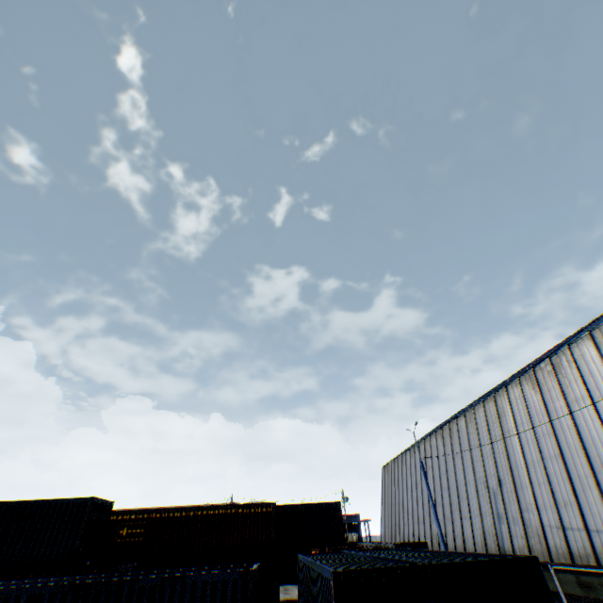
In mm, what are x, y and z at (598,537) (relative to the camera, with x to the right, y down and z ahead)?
(13372, 10617, 13562)

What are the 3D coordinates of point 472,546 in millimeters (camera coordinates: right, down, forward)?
(12398, 17795, 21859)

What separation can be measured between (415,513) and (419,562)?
29.6 meters

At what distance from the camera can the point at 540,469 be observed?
1733 centimetres

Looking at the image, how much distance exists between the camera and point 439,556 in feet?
34.4

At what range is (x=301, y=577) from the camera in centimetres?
1427

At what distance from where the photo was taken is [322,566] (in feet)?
28.2

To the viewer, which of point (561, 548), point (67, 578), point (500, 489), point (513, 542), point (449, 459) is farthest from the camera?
point (449, 459)

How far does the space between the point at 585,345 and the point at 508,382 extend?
337 inches

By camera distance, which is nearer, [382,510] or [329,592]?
[329,592]

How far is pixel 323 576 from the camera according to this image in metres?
8.52

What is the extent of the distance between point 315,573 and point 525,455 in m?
15.8

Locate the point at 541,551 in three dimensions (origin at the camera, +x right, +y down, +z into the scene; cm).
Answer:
(1295, 1351, 1628)

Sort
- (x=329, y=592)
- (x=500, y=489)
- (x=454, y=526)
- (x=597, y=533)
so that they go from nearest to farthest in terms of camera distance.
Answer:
1. (x=329, y=592)
2. (x=597, y=533)
3. (x=500, y=489)
4. (x=454, y=526)

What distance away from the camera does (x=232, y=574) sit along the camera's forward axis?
9.09 metres

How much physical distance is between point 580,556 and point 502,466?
6.24 meters

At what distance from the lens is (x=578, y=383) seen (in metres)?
16.0

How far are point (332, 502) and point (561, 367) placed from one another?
789 inches

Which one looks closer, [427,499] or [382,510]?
[427,499]

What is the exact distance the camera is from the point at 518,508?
59.8 ft

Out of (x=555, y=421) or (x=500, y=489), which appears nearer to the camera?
(x=555, y=421)

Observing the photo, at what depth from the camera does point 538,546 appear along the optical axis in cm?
1650

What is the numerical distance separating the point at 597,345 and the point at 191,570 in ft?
68.5
